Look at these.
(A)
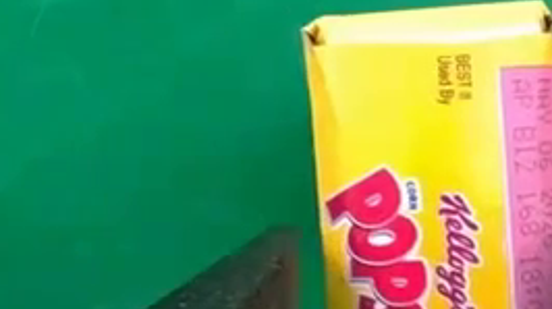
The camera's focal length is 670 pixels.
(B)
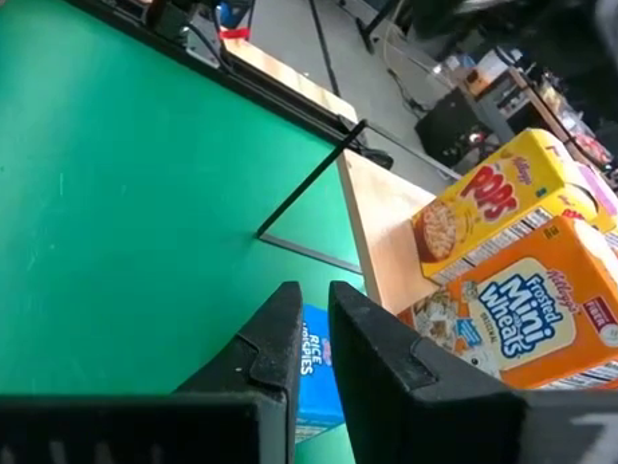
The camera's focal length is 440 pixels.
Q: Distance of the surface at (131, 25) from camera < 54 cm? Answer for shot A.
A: Yes.
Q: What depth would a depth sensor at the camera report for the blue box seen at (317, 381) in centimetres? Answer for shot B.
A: 25.7 cm.
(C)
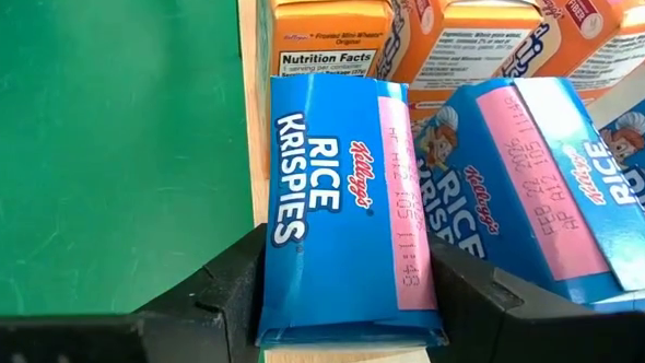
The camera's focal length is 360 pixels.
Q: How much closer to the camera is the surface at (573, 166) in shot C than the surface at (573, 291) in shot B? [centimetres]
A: 12.3 cm.
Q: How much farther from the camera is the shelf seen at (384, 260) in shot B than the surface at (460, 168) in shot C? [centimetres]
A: 22.1 cm.
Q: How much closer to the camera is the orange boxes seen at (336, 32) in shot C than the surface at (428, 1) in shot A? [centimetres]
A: 10.3 cm.
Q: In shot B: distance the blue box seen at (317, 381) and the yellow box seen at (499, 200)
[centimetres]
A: 19.2 cm.
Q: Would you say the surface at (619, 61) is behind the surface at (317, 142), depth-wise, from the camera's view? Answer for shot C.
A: Yes.
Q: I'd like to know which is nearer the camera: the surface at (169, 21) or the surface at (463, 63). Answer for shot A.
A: The surface at (463, 63).
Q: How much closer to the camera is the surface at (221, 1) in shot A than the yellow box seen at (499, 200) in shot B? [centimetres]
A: 10.6 cm.
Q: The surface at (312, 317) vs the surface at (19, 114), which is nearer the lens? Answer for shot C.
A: The surface at (312, 317).
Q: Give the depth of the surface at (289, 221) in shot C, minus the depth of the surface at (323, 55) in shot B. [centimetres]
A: -334.5 cm.
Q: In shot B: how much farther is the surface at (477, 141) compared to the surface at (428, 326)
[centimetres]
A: 306.2 cm.
